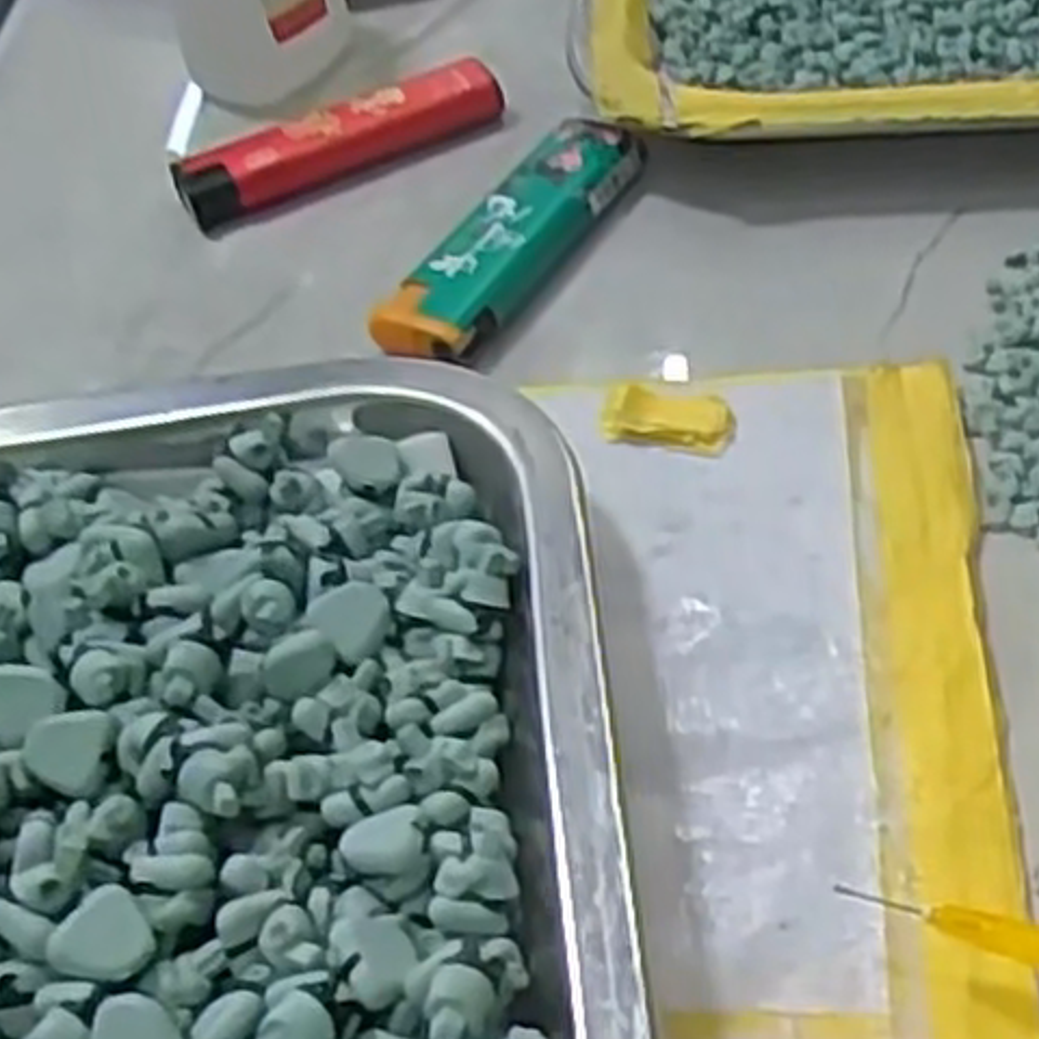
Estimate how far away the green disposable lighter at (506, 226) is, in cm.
33.2
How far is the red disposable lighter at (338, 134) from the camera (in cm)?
36.4
